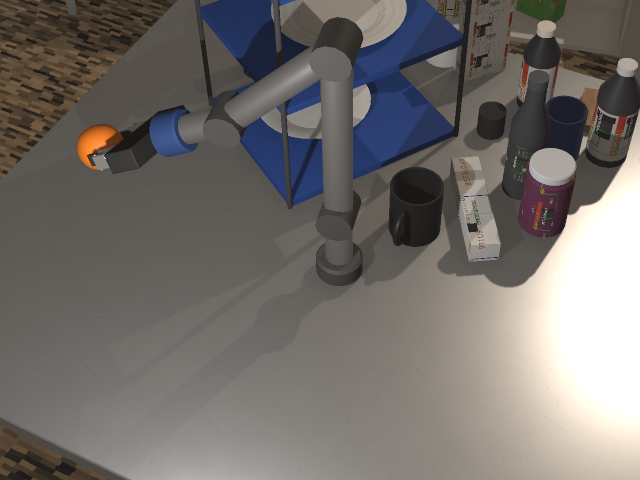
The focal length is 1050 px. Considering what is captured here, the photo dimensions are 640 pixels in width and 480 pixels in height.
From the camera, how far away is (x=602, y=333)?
1.513 metres

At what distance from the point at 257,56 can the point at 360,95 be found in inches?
10.51

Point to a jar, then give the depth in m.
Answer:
(547,192), 1.553 m

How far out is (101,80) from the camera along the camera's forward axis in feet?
6.259

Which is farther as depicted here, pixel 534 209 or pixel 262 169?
pixel 262 169

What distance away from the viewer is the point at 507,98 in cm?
184.9

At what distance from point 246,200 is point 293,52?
9.92 inches

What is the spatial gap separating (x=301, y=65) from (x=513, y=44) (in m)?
1.932

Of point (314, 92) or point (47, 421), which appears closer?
point (47, 421)

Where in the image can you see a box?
[474,209]

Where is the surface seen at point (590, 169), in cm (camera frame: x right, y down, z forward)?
(44.4, -11.6, 173.0)

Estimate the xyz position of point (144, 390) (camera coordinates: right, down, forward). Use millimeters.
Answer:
(-245, 210, 1469)

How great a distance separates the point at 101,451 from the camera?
1.407m

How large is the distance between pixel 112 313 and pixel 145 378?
0.429 feet

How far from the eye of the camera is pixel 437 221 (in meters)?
1.608

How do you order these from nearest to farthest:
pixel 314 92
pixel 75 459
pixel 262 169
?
pixel 75 459
pixel 314 92
pixel 262 169

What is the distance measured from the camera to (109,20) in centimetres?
322.4

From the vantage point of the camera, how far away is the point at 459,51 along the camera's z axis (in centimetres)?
185.8

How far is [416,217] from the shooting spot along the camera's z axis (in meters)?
1.579
